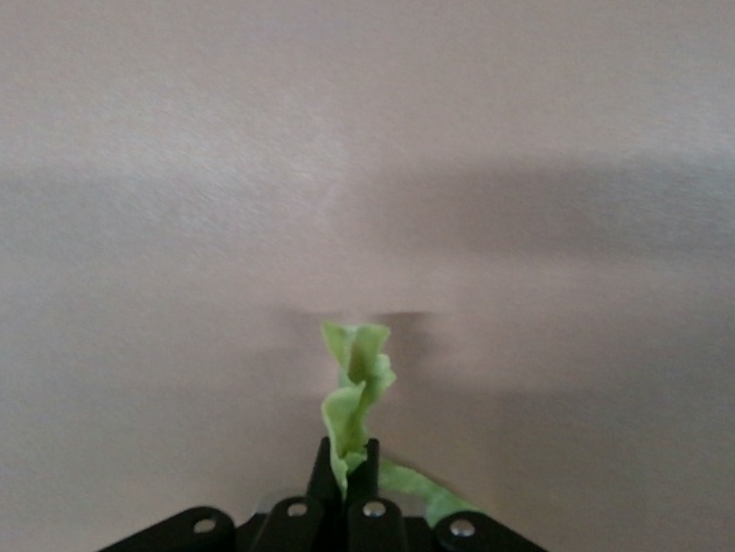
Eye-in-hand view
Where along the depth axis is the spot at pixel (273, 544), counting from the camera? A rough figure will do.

approx. 10 cm

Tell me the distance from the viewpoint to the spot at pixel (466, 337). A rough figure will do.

approx. 18 cm

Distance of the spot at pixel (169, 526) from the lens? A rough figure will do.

approx. 11 cm

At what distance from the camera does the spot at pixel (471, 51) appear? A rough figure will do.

approx. 17 cm

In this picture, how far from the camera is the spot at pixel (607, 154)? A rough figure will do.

approx. 17 cm

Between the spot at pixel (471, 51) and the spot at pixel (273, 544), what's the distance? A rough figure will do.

approx. 15 cm

